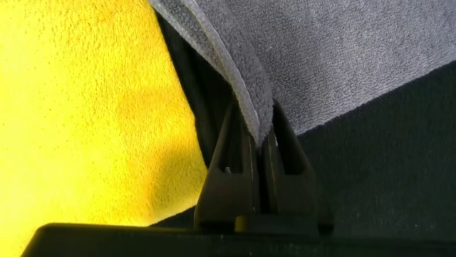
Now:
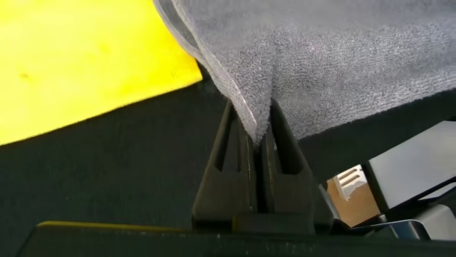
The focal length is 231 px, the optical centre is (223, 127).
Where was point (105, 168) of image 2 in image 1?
out of view
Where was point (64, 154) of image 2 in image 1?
out of view
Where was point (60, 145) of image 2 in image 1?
out of view
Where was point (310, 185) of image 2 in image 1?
on the gripper
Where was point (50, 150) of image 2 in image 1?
out of view
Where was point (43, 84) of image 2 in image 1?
out of view
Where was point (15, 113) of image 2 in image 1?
out of view
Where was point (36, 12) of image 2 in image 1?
out of view
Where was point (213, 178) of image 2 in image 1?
on the gripper
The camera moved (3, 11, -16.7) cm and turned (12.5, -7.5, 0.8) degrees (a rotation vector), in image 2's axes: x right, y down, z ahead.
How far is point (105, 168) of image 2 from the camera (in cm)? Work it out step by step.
Same point in image 1: out of view, so can't triangulate
Estimated depth ≈ 26.3 cm
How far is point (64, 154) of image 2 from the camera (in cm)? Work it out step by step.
Same point in image 1: out of view, so can't triangulate
Estimated depth ≈ 25.6 cm
